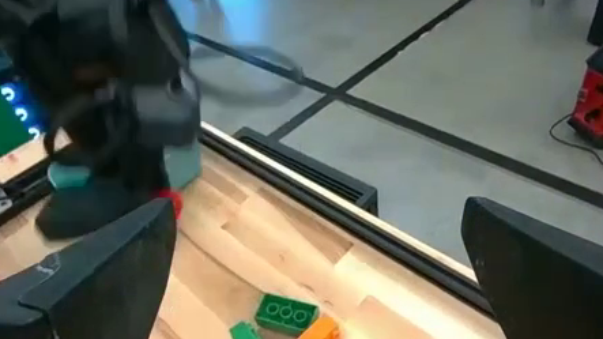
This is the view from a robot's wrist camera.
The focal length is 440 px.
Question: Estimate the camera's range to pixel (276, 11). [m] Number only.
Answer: 3.141

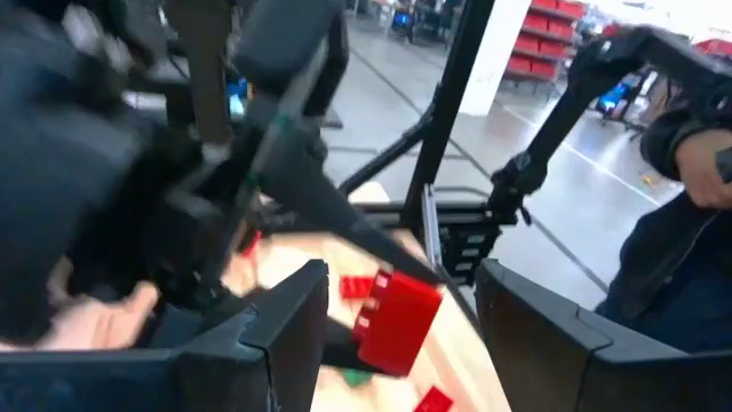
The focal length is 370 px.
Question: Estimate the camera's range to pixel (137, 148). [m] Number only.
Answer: 0.087

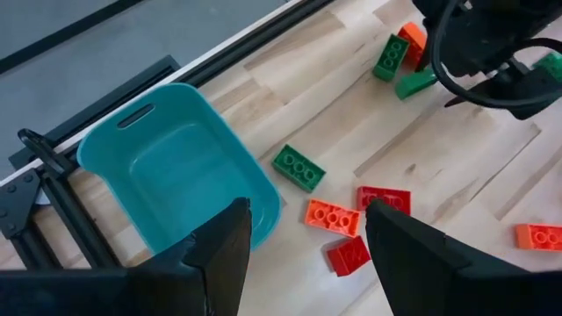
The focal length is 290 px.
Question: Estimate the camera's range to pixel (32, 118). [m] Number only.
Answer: 1.251

